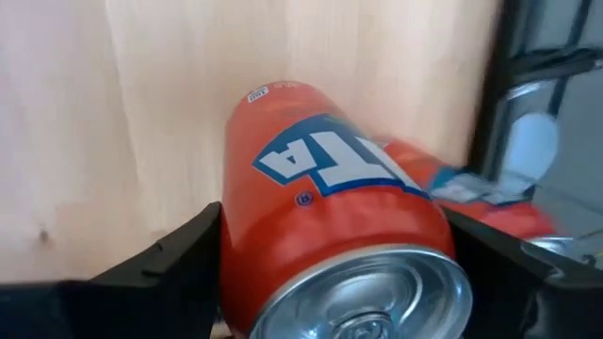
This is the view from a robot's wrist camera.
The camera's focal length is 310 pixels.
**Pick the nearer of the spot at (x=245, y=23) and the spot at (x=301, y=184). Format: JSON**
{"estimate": "spot at (x=301, y=184)"}

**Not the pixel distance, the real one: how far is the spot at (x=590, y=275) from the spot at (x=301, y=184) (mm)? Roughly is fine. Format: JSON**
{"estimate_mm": 62}

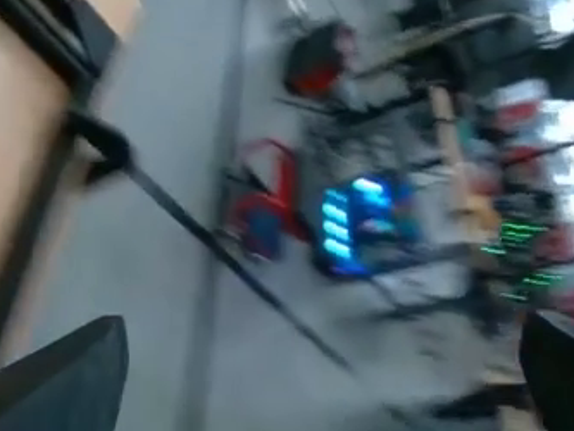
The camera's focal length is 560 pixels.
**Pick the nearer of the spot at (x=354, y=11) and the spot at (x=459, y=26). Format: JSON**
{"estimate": "spot at (x=459, y=26)"}

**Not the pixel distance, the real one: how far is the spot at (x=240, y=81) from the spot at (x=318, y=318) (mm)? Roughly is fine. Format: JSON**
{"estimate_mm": 1304}

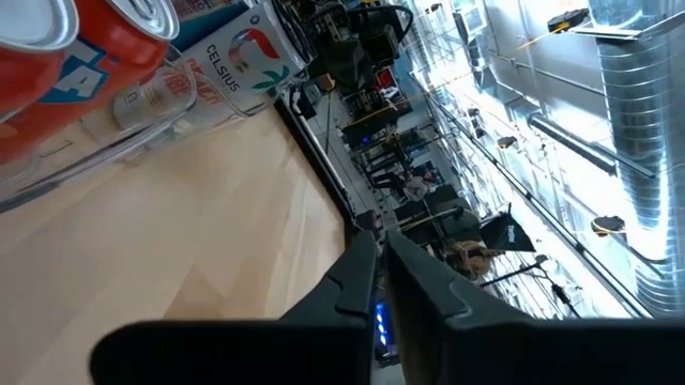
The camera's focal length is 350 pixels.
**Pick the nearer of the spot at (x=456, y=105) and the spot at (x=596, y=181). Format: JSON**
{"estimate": "spot at (x=596, y=181)"}

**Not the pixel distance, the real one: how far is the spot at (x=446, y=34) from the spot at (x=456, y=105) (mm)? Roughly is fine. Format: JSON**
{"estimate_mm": 958}

